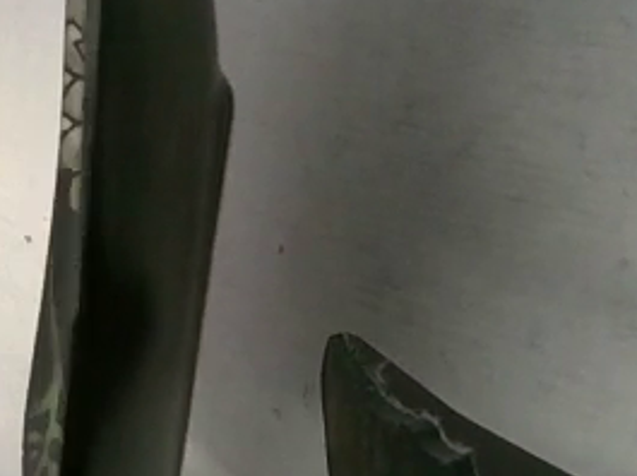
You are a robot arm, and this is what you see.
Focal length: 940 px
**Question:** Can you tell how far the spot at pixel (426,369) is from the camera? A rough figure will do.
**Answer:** 27 centimetres.

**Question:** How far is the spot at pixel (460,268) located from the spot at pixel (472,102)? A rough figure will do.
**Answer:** 4 centimetres.

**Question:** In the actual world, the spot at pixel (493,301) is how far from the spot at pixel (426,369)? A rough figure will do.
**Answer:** 3 centimetres.

